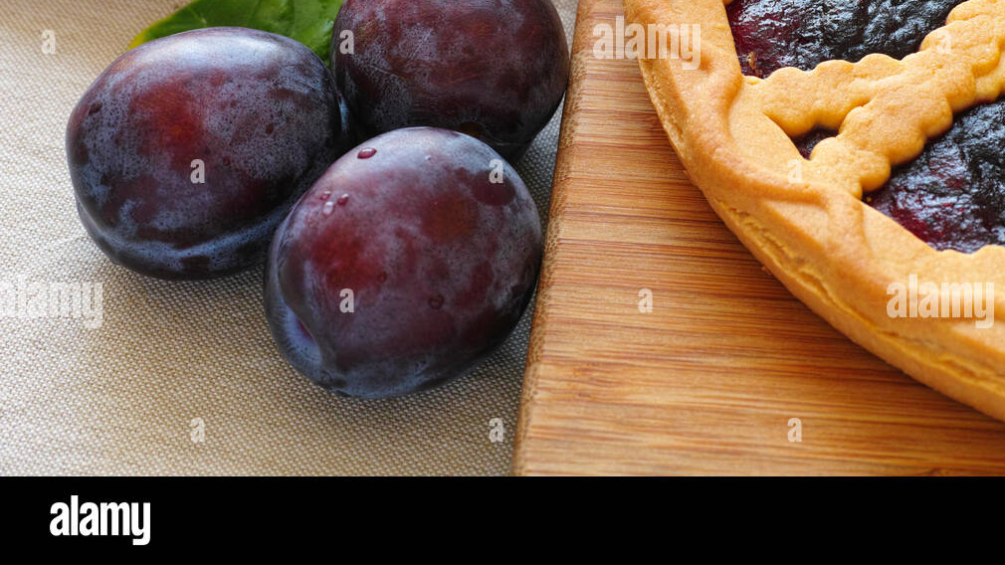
From this vantage point, how far off is the green leaf? In mm, please.

Approx. 384 mm

How wide should I open the fingers to get around the plum at (x=202, y=148)? In mm, please.

Approx. 42 mm

Need depth of the plum at (x=202, y=148) from the camera. In mm, please.

Approx. 335 mm

